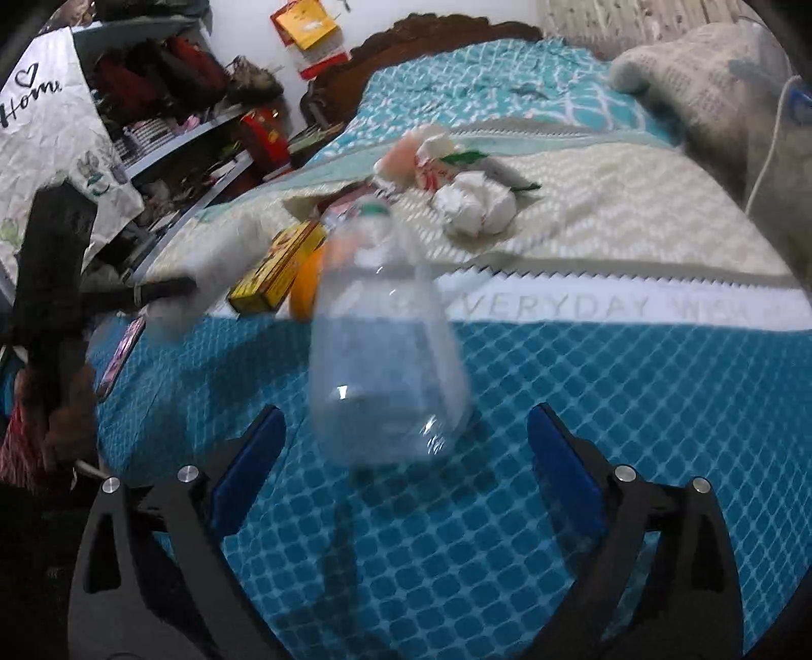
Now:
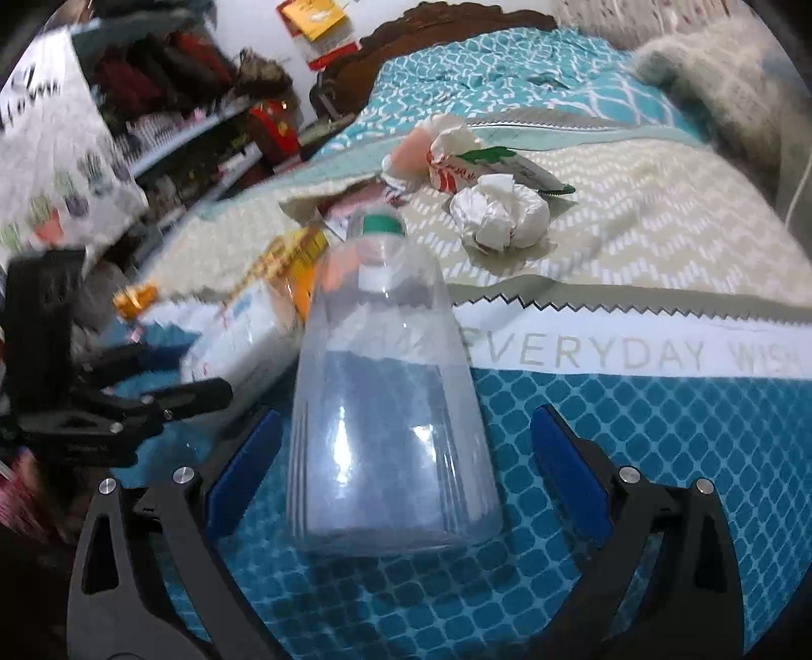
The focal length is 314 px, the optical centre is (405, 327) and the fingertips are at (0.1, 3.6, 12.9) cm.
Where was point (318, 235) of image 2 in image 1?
[318, 228]
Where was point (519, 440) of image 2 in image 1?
[490, 369]
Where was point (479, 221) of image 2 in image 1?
[456, 209]
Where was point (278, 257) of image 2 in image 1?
[281, 247]
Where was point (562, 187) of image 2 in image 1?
[529, 184]
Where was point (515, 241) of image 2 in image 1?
[487, 227]
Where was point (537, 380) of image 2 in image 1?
[503, 327]
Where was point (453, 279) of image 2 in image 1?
[435, 260]
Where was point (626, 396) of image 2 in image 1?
[577, 336]
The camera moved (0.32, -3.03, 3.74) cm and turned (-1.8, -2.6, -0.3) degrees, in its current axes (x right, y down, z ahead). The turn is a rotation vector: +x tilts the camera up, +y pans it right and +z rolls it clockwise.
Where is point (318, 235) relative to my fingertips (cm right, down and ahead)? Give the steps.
In image 1: (318, 228)
Lens distortion: too large to triangulate
Depth by eye ~ 28.5 cm
Right of the camera ~ -8.4 cm
Down from the camera ~ -8.8 cm
Offset = (right, down, depth) - fingertips = (-8.4, -8.8, 28.5) - (0.1, 3.6, 12.9) = (-8.5, -12.4, 15.6) cm
Is that point where the fingertips would close? no
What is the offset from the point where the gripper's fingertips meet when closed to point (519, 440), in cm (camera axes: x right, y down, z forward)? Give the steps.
In image 1: (490, 369)
Lens distortion: too large to triangulate
Depth by eye ~ 12.0 cm
Right of the camera ~ 4.8 cm
Down from the camera ~ 4.8 cm
Offset = (right, down, depth) - fingertips = (4.8, 4.8, 12.0) - (0.1, 3.6, 12.9) = (4.7, 1.2, -0.9) cm
Is that point where the fingertips would close? maybe
